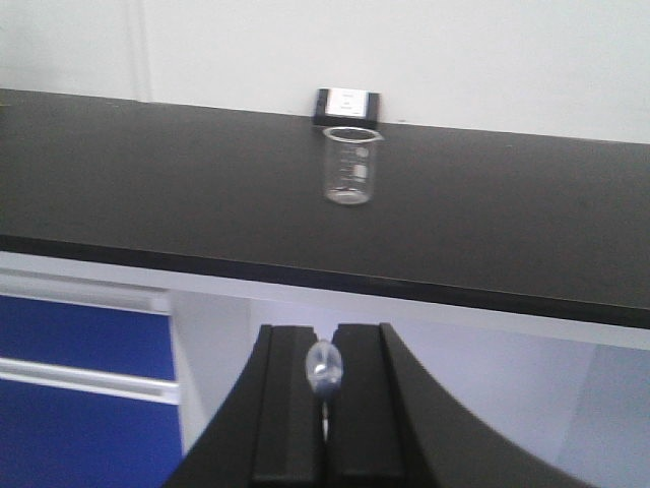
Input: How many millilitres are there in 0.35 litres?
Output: There are 350 millilitres in 0.35 litres.
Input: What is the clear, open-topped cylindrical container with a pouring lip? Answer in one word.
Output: Beaker
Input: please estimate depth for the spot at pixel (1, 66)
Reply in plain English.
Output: From where the picture was taken, the spot at pixel (1, 66) is about 1.280 m away.
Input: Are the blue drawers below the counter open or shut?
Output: The blue drawers are shut.
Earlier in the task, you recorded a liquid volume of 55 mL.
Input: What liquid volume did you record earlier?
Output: The recorded liquid volume was 55 mL.
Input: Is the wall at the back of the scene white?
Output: Yes, it's white.
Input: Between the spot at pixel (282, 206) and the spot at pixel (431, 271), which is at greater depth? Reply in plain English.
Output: Between the spot at pixel (282, 206) and the spot at pixel (431, 271), the one lying at greater depth is the spot at pixel (282, 206).
